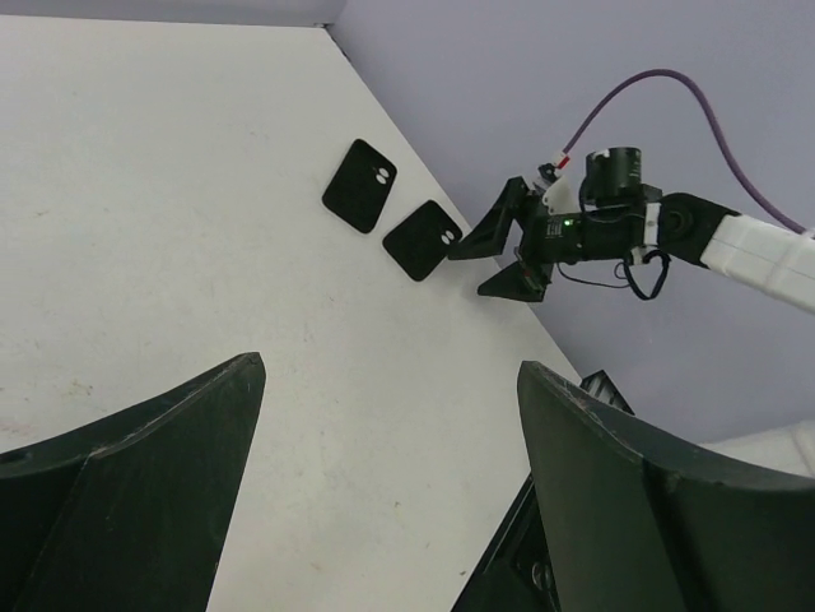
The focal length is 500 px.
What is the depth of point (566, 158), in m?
0.64
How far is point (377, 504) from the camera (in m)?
0.47
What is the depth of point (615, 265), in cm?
75.7
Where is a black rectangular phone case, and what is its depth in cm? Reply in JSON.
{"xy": [354, 196], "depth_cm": 64.3}
